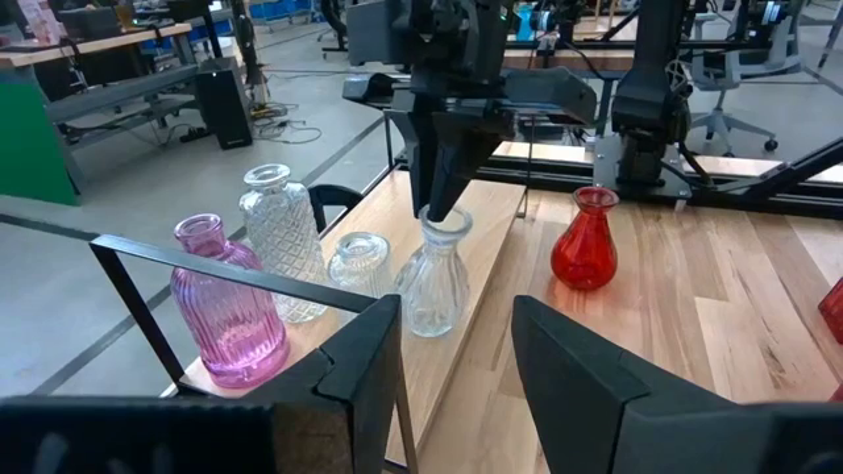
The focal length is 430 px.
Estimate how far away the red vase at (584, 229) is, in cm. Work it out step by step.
True size ≈ 10.6 cm
Endpoints: (583, 289), (585, 187)
Apparent size = sqrt((585 - 583)^2 + (289 - 187)^2) = 102 px
Depth = focal length * true size / apparent size = 430 * 10.6 / 102 = 44.7 cm
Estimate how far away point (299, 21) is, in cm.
677.5
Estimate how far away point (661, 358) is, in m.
0.377
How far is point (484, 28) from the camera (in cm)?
26.0
